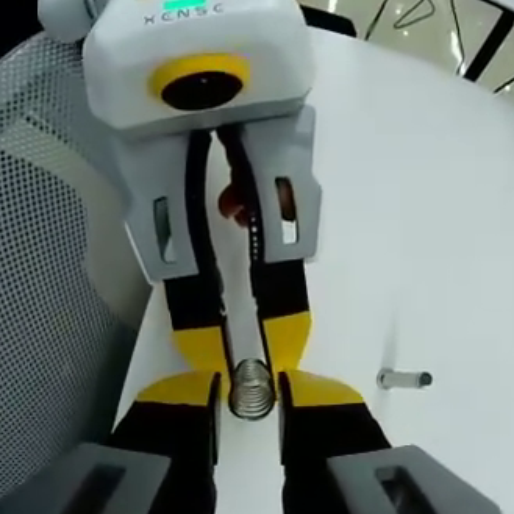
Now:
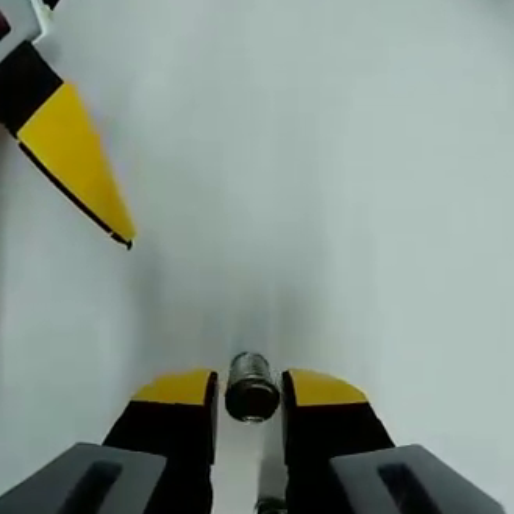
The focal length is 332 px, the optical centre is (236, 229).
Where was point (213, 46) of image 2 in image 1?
[365, 178]
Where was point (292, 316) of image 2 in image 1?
[400, 359]
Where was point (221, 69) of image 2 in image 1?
[371, 199]
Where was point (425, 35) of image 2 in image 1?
[486, 184]
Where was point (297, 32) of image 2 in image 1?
[414, 177]
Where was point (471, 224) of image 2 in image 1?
[492, 317]
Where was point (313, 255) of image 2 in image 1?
[413, 326]
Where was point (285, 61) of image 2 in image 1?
[407, 201]
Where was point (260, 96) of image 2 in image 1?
[393, 224]
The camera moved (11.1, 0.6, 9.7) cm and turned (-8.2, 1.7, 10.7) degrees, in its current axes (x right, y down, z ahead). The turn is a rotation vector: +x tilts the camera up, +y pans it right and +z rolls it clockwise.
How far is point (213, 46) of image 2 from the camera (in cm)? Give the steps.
Match in image 1: (365, 178)
Lens distortion: too large to triangulate
Depth: about 18.3 cm
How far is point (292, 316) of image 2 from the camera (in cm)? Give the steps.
Match in image 1: (400, 359)
Lens distortion: too large to triangulate
Depth: about 14.1 cm
